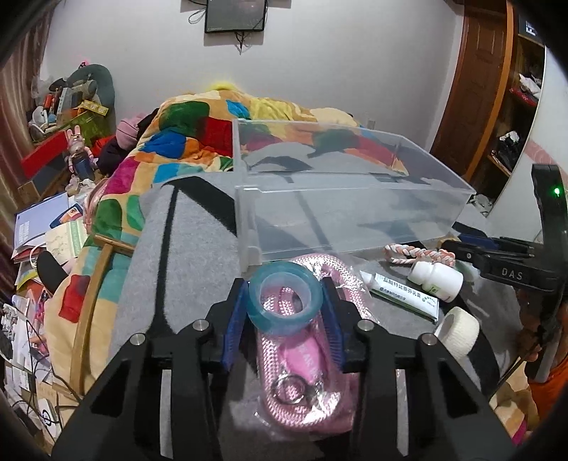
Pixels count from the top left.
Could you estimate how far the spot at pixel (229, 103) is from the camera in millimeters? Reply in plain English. 644mm.
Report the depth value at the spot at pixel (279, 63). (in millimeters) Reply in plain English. It's 1264mm away.
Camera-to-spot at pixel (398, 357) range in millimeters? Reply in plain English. It's about 61mm away.
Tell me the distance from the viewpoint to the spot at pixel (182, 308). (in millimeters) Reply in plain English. Roughly 136mm.
